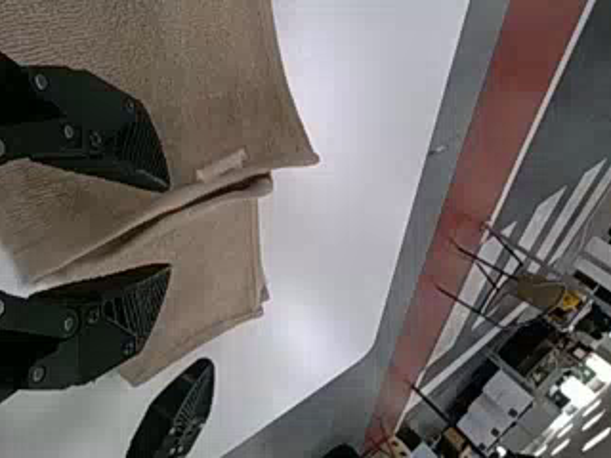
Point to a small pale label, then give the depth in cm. column 222, row 165, 32 cm
